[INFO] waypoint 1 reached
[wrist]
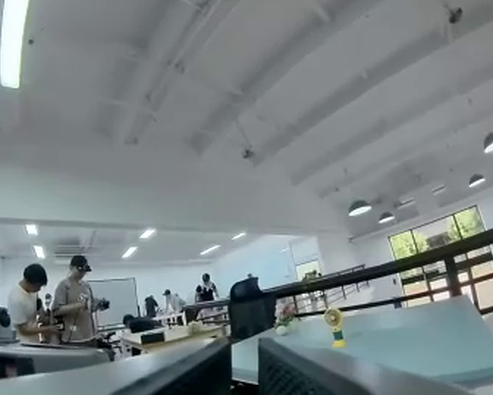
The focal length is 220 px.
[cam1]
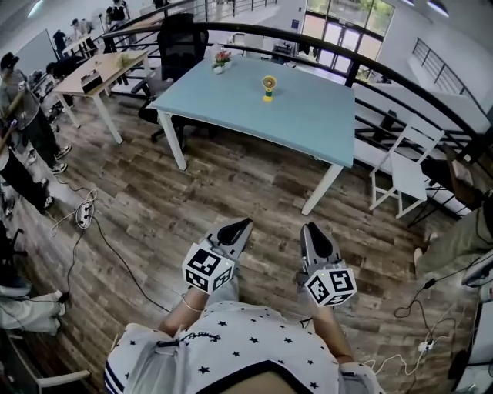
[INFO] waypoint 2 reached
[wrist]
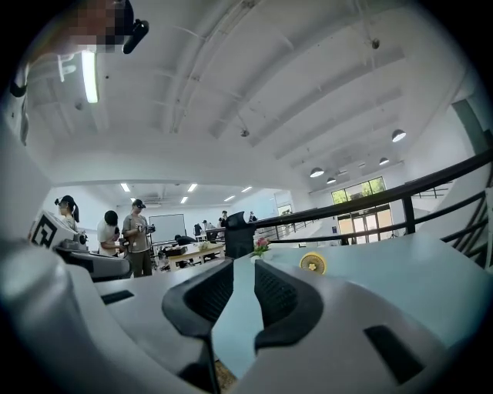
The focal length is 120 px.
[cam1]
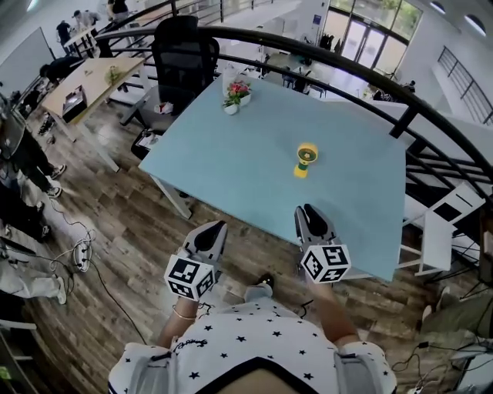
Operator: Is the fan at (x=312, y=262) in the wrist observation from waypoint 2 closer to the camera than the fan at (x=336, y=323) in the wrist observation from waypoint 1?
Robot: Yes.
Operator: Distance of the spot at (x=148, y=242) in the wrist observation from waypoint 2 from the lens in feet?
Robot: 5.4 ft.
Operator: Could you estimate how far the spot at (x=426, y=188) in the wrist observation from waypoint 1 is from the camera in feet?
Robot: 16.5 ft.
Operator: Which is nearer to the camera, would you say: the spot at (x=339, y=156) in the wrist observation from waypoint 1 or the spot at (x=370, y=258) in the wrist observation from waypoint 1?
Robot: The spot at (x=339, y=156) in the wrist observation from waypoint 1.
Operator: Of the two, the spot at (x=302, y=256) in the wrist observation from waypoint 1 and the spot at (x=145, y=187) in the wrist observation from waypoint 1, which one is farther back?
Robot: The spot at (x=302, y=256) in the wrist observation from waypoint 1.
